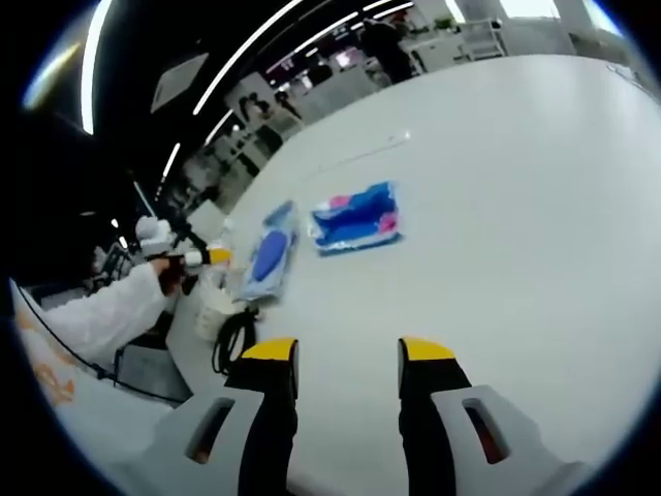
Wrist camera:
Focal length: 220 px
Work out how far the point at x=502, y=346 is from the camera's viewpoint. In centimeters, please. Answer in a sentence.

Along the camera's viewing axis, the point at x=502, y=346 is 12.0 cm out.

From this vantage point, how far off is the point at x=304, y=206? In centimeters, please. Answer in a sentence.

The distance between the lens and the point at x=304, y=206 is 44.7 cm.

Not the pixel distance, the real one: how far is the point at x=304, y=388 from the point at x=502, y=346? In centimeters, please. Answer in a sentence.

Going straight from the point at x=304, y=388 to the point at x=502, y=346 covers 19.4 cm.

Is it the case that the point at x=304, y=388 is closer to the camera than the point at x=188, y=190? Write 1 for yes and 0 for no.

1

Could you estimate how far the point at x=366, y=368 is from the camera? In centimeters, please. Answer in a sentence.

The point at x=366, y=368 lies at roughly 17.6 cm from the camera.

